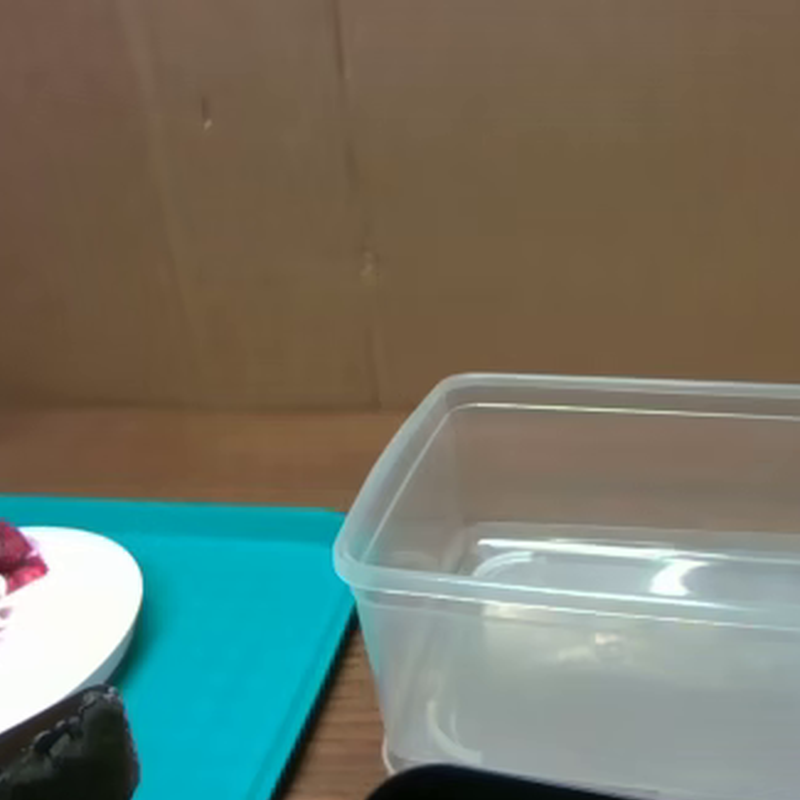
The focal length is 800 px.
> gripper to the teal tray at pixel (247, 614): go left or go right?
Left.
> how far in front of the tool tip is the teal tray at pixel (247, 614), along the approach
26.1 cm.
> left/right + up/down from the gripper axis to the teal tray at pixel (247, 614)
13.6 cm to the left, 17.9 cm down.
